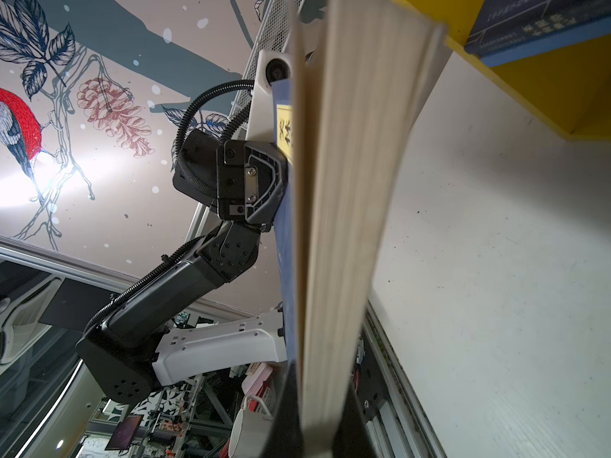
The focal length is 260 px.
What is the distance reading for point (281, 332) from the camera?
1.323 feet

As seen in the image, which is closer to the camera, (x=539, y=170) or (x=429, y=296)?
(x=539, y=170)

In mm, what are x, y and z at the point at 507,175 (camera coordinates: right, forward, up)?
(255, 310, 63)

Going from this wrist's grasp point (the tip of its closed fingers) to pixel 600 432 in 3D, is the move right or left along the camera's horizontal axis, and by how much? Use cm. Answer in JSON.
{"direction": "right", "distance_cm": 20.7}

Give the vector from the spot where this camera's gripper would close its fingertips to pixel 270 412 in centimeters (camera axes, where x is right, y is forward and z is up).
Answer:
(-9.0, 56.7, -38.6)

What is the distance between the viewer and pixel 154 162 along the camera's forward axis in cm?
62.4

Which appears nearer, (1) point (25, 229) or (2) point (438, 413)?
(2) point (438, 413)

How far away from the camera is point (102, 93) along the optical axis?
1.859 ft

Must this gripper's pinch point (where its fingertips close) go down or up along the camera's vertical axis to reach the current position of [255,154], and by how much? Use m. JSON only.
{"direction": "up", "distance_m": 0.107}

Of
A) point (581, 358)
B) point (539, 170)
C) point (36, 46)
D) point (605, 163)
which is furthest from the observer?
point (36, 46)

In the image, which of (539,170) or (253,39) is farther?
(253,39)

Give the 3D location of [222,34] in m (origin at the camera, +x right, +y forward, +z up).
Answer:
(-0.173, 0.544, 0.384)

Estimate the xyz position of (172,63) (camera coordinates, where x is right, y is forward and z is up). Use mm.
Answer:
(-283, 557, 331)

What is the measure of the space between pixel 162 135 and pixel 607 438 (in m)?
0.770

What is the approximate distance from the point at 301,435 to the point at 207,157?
28.0 centimetres

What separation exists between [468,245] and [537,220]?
0.082 meters

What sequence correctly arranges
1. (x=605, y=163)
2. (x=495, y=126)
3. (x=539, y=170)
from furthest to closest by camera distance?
(x=495, y=126)
(x=539, y=170)
(x=605, y=163)

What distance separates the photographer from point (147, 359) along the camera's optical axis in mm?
380

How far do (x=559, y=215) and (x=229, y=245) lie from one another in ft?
1.171

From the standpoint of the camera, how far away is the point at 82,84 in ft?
1.830

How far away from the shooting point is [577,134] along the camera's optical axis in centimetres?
24.2

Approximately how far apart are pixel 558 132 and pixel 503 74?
0.098 m

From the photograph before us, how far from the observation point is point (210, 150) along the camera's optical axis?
29.4cm

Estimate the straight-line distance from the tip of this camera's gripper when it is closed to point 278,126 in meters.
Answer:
0.206

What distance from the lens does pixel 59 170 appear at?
61.2 centimetres

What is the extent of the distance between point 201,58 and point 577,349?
0.716 metres

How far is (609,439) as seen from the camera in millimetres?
171
